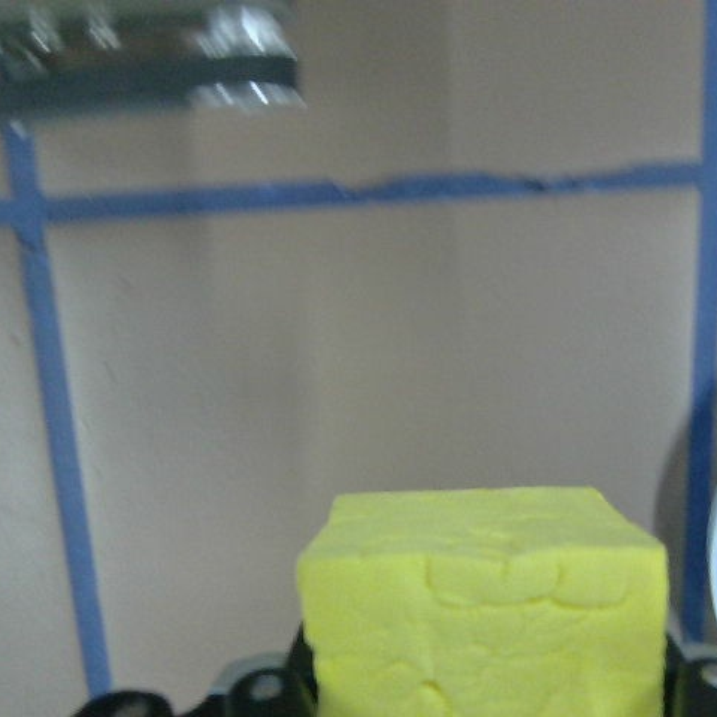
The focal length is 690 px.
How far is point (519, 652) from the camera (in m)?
0.114
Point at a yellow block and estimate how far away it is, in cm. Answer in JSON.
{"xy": [487, 602], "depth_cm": 11.4}
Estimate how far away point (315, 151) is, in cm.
25.6
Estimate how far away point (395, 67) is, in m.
0.251
